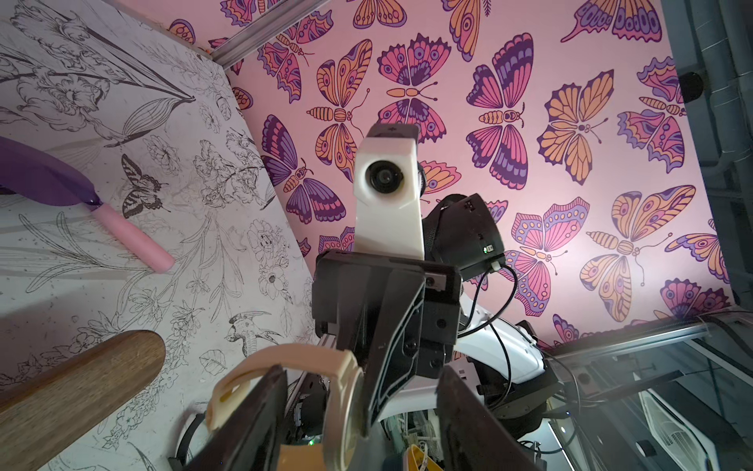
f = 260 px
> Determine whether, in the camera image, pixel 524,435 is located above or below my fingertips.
below
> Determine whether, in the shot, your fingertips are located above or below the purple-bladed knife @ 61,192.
below
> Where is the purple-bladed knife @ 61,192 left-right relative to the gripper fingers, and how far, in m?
left by 0.308 metres
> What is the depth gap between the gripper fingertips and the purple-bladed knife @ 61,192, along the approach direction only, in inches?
7.6 inches
